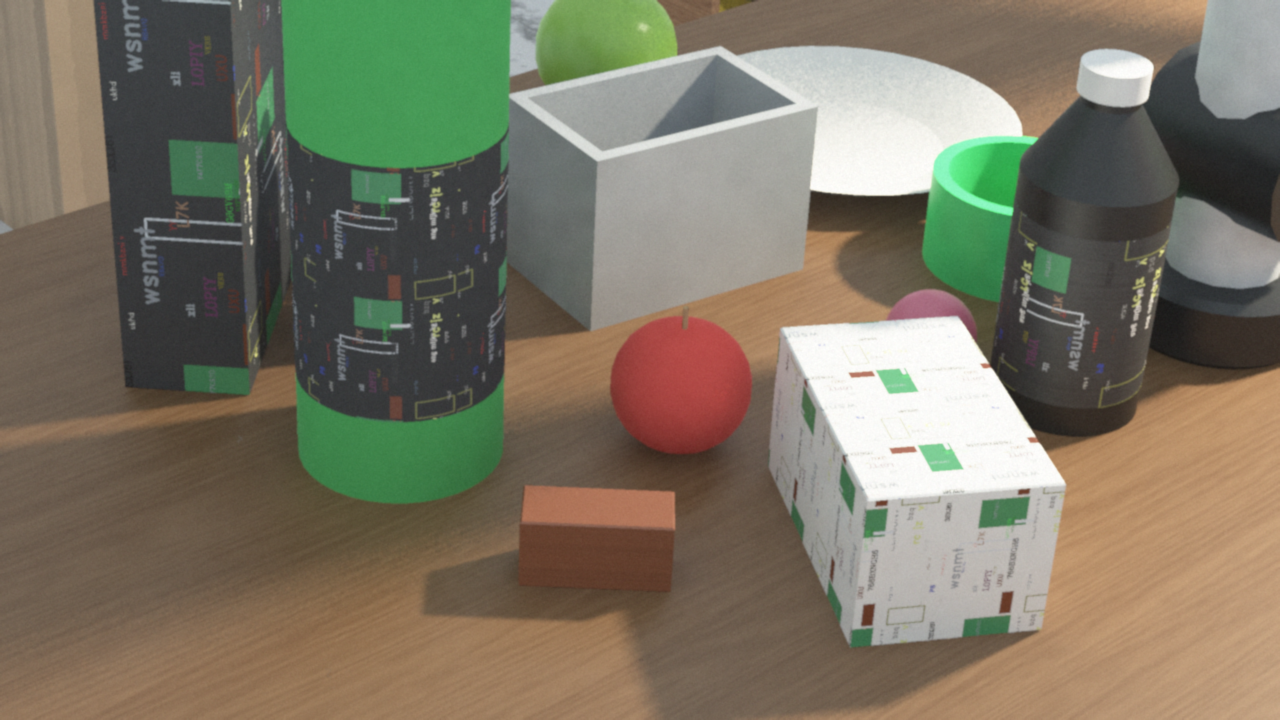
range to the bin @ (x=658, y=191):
106.1 cm
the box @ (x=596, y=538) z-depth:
89.2 cm
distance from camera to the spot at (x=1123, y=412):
102.1 cm
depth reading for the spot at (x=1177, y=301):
106.3 cm
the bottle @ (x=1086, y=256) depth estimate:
97.2 cm
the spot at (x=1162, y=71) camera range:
105.7 cm
